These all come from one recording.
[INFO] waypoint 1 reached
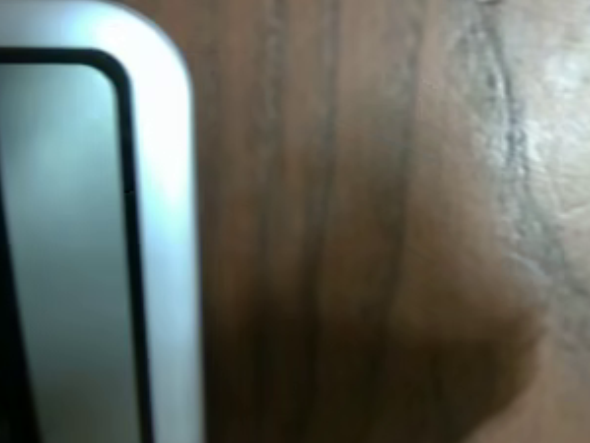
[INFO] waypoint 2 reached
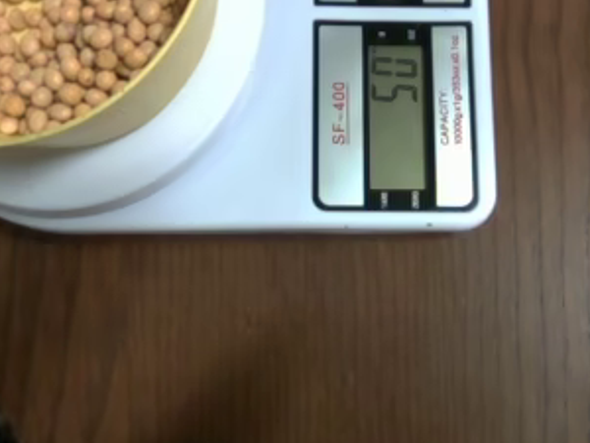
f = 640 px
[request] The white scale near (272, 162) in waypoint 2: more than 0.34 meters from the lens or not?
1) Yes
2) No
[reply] 2)
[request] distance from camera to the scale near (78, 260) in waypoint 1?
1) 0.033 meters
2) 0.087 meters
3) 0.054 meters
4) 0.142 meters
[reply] 2)
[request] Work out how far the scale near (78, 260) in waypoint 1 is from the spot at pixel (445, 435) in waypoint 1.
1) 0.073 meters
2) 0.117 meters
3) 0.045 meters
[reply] 1)
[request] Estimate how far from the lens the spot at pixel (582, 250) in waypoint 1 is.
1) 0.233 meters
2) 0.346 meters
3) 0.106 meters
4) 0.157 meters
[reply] 3)
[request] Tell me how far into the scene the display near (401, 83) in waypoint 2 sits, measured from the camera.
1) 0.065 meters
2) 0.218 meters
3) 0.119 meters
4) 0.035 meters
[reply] 2)
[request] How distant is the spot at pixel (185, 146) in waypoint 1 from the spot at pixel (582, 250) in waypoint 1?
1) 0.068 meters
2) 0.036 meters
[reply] 1)
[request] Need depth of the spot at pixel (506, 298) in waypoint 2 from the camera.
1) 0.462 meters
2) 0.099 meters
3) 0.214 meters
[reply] 3)
